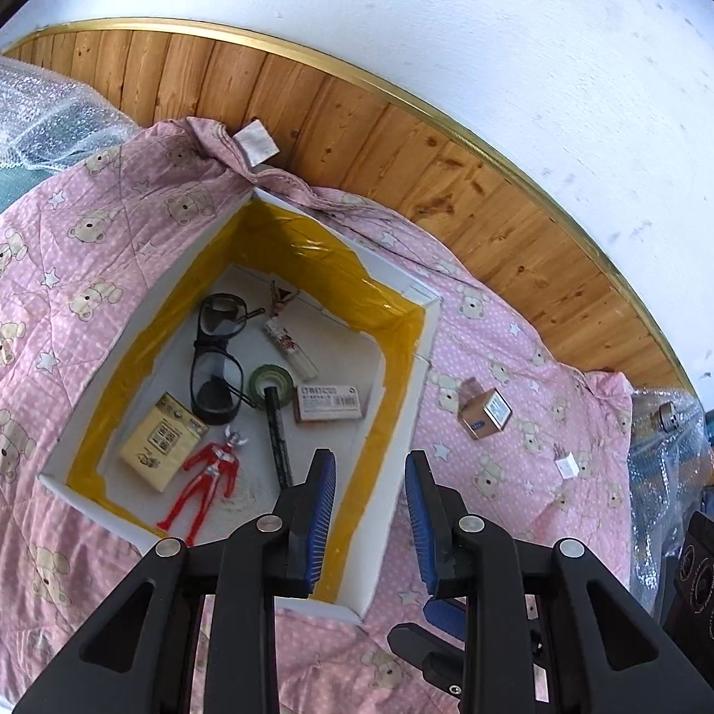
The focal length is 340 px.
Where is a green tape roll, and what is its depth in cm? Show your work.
Location: (269, 375)
Endpoints: (247, 389), (293, 382)
Span in the image = sqrt((293 - 247)^2 + (389 - 382)^2) = 47 px
True span ≈ 4.7 cm
Distance from the camera = focal length * true span / span in the image = 340 * 4.7 / 47 = 34.0 cm
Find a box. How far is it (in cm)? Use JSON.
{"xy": [485, 415], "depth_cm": 40.4}
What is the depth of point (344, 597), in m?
0.20
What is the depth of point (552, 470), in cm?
49.2
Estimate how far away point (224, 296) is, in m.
0.34
